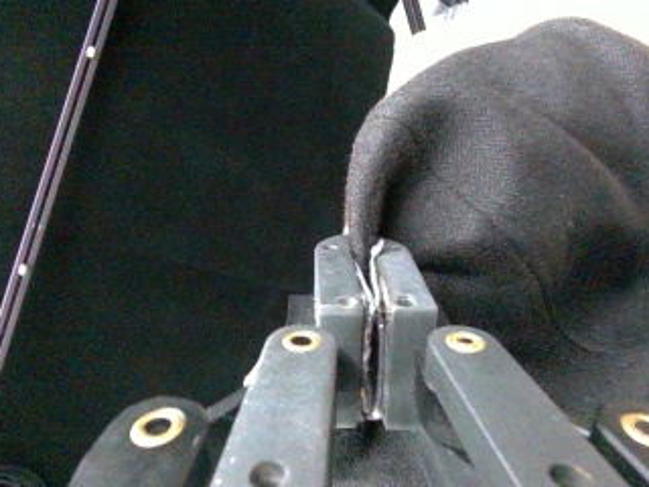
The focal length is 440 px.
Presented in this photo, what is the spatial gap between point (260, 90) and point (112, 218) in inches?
21.14

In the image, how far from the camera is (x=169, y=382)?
131.4cm

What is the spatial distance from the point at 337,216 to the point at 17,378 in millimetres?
1006

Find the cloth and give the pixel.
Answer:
(520, 173)

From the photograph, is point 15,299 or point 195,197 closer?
point 15,299

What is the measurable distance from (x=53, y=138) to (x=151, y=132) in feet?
0.73

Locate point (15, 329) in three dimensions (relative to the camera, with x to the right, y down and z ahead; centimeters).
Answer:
(-76.4, 21.3, 107.3)

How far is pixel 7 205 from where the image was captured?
100.0 centimetres

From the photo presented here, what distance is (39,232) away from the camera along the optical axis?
1.03 meters

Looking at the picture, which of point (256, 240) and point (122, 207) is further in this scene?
point (256, 240)

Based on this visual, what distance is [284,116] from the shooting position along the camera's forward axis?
4.305ft

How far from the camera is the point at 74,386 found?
1176 millimetres

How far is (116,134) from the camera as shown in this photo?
1.09 metres

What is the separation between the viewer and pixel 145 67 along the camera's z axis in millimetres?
1097

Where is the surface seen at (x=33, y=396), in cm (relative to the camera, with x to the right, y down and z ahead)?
(-75.8, 39.9, 113.1)

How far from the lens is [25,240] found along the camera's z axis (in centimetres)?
101.9

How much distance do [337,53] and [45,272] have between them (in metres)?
1.02
